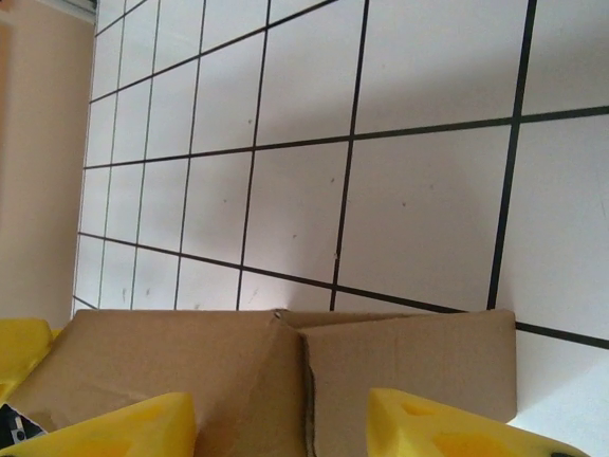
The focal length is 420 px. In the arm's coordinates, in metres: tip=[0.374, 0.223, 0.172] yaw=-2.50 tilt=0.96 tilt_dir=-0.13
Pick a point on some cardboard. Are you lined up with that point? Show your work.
Cardboard: at (241, 362)
Spot straight below the gripper: (280, 412)
Error right in the picture: about -0.010 m
Error up in the picture: about 0.010 m
Picture right, in the arm's axes = (cos(yaw), sin(yaw)) = (cos(-2.50), sin(-2.50)) = (-0.801, -0.598)
Picture up, in the arm's axes = (-sin(yaw), cos(yaw)) = (0.598, -0.801)
Move = error right * picture right + error up * picture up = -0.010 * (-0.801, -0.598) + 0.010 * (0.598, -0.801) = (0.014, -0.002) m
New position = tip + move = (0.374, 0.223) + (0.014, -0.002) = (0.388, 0.221) m
Length of the move = sqrt(0.014^2 + (-0.002)^2) = 0.014 m
Lined up (within 0.02 m)? 0.014 < 0.02, so yes
